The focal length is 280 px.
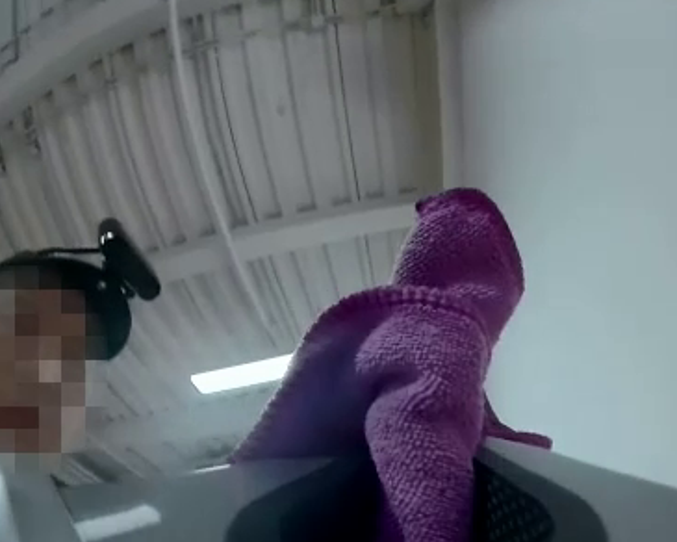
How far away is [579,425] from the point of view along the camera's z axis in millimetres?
768

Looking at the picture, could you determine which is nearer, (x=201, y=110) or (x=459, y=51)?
(x=459, y=51)

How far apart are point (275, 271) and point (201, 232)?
57.0 centimetres

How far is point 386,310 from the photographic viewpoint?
8.6 cm

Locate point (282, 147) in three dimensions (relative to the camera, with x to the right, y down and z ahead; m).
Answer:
(-0.359, -0.744, 1.726)

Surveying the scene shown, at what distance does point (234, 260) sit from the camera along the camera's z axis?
1633mm

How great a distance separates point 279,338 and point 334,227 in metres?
1.17

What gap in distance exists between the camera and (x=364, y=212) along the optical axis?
65.19 inches

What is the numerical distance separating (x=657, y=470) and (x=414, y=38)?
233.9 centimetres

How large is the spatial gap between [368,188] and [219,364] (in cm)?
196.4

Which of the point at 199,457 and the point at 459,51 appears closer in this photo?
the point at 459,51

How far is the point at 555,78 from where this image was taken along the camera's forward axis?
62.2 cm

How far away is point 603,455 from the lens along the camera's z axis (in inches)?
24.50

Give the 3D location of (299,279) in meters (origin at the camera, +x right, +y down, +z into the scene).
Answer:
(-0.288, 0.060, 2.150)

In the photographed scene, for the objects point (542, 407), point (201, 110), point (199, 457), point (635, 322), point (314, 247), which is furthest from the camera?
point (199, 457)

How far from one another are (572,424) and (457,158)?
147.2 centimetres

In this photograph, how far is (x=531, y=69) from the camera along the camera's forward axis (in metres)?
0.72

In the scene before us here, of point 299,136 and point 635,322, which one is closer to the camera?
point 635,322

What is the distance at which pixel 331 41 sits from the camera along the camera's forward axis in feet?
4.73

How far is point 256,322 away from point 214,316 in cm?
33.8

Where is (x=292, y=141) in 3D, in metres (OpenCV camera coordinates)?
(-0.304, -0.776, 1.712)

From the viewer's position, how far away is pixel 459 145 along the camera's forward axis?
1.38 meters

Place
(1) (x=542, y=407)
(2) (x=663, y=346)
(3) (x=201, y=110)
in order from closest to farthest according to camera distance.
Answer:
1. (2) (x=663, y=346)
2. (1) (x=542, y=407)
3. (3) (x=201, y=110)
